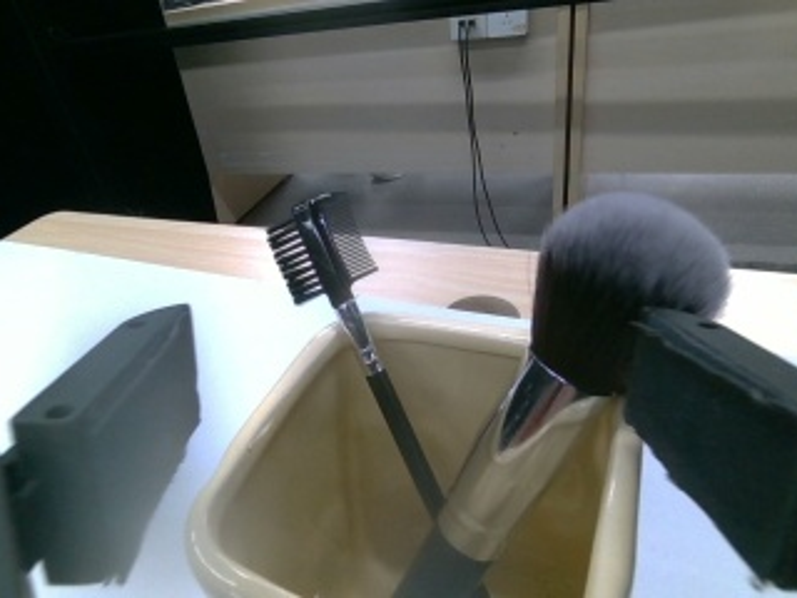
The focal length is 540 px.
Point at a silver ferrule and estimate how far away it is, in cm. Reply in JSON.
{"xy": [526, 439], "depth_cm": 11.8}
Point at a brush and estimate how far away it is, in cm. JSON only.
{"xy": [633, 257], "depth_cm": 9.8}
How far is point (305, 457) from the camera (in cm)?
14.3
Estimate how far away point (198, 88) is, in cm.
164.5
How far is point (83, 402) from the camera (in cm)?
6.5
